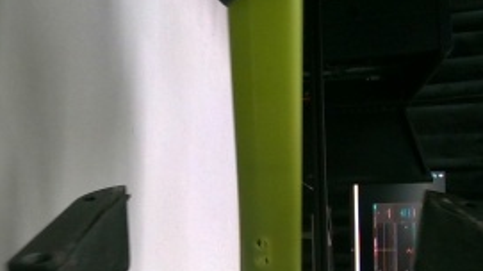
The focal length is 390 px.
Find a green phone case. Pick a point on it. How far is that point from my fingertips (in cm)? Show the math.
Where the fingertips would meet: at (264, 202), depth ≈ 11.2 cm
Green phone case: at (266, 15), depth ≈ 9.9 cm
Forward = object depth − fingertip depth = 9.9 − 11.2 = -1.3 cm
Right of the fingertips ≈ 0.0 cm
Down from the fingertips ≈ -4.9 cm
Straight-line distance = √(forward² + right² + down²) = √((-1.3)² + 0.0² + (-4.9)²) = 5.1 cm
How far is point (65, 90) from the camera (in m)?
0.16
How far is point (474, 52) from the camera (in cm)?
199.0
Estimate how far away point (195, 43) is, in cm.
32.0
